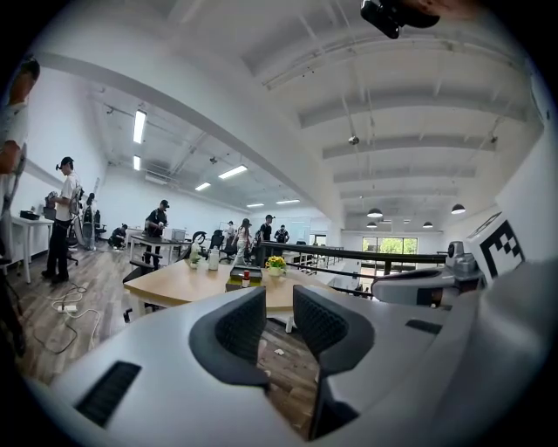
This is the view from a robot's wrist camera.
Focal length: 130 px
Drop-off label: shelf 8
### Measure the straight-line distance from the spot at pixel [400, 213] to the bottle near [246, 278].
roughly 25.3 ft

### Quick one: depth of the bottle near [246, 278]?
roughly 2.2 ft

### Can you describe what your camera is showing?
A fisheye view past my dark, ridged gripper fingers shows a wooden table in a big white-walled room where several people are standing around other tables.

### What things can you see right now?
I can see a wooden table, yellow flowers, bottles, several people, white tables, cables on the floor, ceiling lights and a black-and-white square marker.

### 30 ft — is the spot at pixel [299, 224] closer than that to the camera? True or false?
true

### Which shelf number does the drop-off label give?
The label gives shelf 8.

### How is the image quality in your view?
The scene is brightly lit, but the picture is a bit soft, with strong fisheye distortion and dark corners.

